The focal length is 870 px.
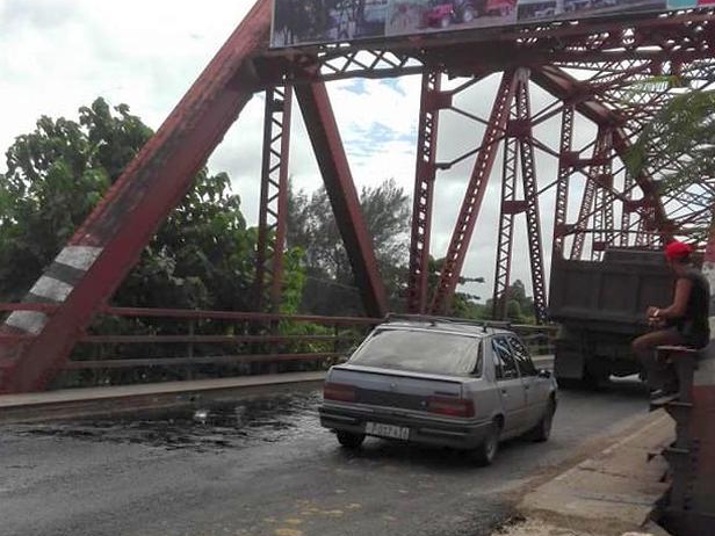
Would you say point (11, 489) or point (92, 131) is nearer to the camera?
point (11, 489)

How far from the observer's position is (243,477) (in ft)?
24.8

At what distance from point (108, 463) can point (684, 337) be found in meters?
5.07

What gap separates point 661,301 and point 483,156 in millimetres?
5047

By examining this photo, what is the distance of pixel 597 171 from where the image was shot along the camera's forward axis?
31169 millimetres

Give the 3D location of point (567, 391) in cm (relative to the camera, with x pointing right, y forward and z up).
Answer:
(453, 1889, -267)

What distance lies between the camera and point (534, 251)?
27483 millimetres

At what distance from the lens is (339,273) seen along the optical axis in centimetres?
5018

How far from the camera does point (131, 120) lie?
17505mm

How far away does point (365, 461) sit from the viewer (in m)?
8.76

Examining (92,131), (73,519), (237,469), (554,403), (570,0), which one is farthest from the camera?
(92,131)

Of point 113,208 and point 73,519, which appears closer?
point 73,519

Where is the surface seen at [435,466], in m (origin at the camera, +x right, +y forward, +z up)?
(0.78, 8.75, -1.99)

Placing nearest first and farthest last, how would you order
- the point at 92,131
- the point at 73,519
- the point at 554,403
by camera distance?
the point at 73,519 → the point at 554,403 → the point at 92,131

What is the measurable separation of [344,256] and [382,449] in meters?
40.5

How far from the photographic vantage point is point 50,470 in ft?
24.1

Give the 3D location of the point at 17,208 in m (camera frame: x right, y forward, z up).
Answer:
(-6.01, 15.40, 1.06)

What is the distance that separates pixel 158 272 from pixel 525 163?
523 inches

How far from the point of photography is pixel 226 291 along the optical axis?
57.8 feet

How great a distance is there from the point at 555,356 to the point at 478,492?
1171cm

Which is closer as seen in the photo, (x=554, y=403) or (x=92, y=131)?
(x=554, y=403)

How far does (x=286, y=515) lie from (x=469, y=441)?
2.77 meters

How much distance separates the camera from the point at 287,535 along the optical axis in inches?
226
